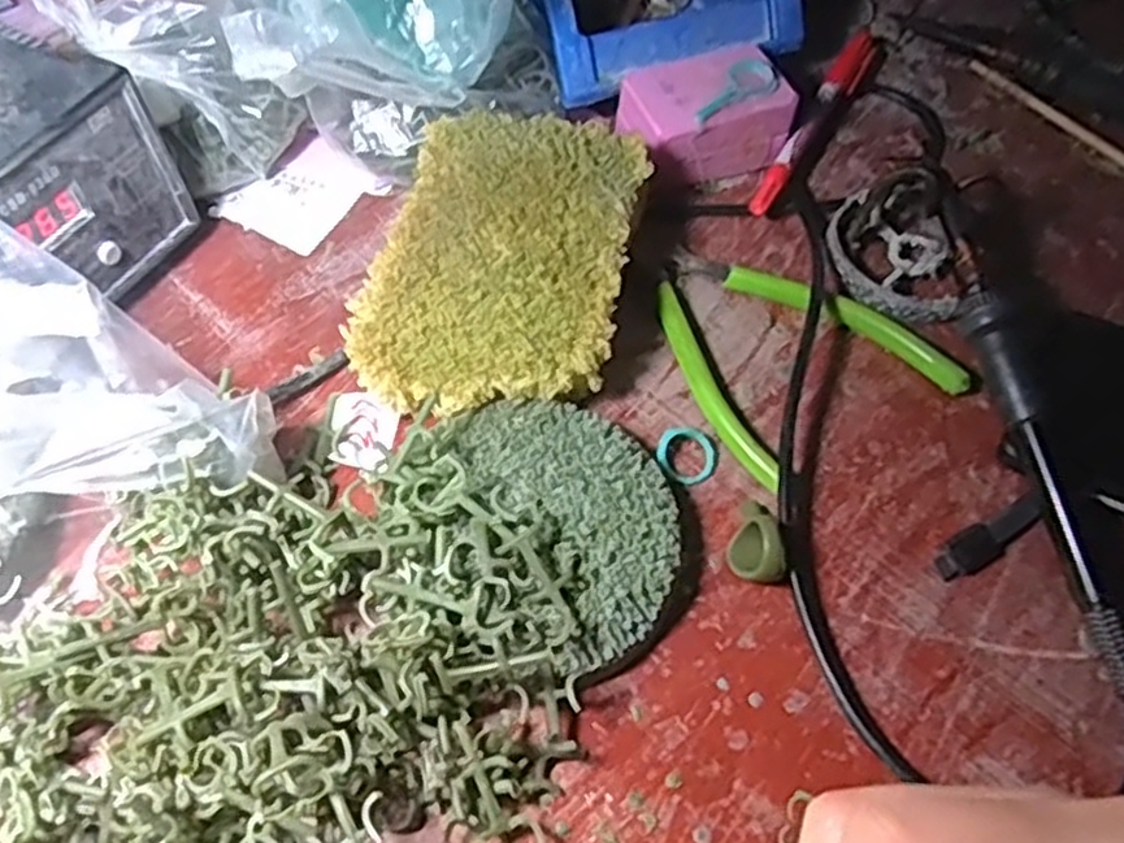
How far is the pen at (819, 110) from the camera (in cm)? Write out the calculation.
Edge pixels: (871, 33), (755, 217)
Physical size across the line of sight: about 10.4 cm
Size in the image = sqrt((871 - 755)^2 + (217 - 33)^2) = 218 px
Focal length: about 910 px
Distance from the camera = focal length * physical size / size in the image = 910 * 10.4 / 218 = 43.4 cm
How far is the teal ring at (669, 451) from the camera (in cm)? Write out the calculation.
Edge pixels: (654, 455), (718, 455)
Physical size across the line of sight: about 2.4 cm
Size in the image = 718 - 654 = 64 px
Distance from the camera = focal length * physical size / size in the image = 910 * 2.4 / 64 = 34.1 cm
